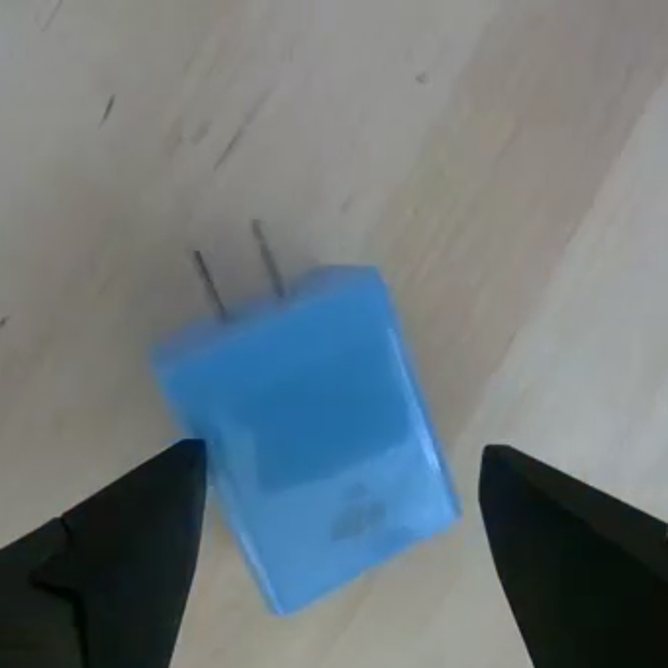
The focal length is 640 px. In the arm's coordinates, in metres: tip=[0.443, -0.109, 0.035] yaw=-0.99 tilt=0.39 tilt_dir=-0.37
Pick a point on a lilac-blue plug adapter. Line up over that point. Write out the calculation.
Lilac-blue plug adapter: pixel (308, 435)
Going straight down, the gripper lands at: (322, 457)
Offset right in the picture ~ -0.002 m
Offset up in the picture ~ 0.004 m
Picture right, in the arm's axes = (cos(yaw), sin(yaw)) = (cos(-0.99), sin(-0.99)) = (0.549, -0.836)
Picture up, in the arm's axes = (-sin(yaw), cos(yaw)) = (0.836, 0.549)
Move = offset right * picture right + offset up * picture up = -0.002 * (0.549, -0.836) + 0.004 * (0.836, 0.549) = (0.002, 0.004) m
New position = tip + move = (0.443, -0.109) + (0.002, 0.004) = (0.445, -0.105) m
Length of the move = sqrt(0.002**2 + 0.004**2) = 0.004 m
Lined up before moving (within 0.02 m)? 0.004 < 0.02, so yes
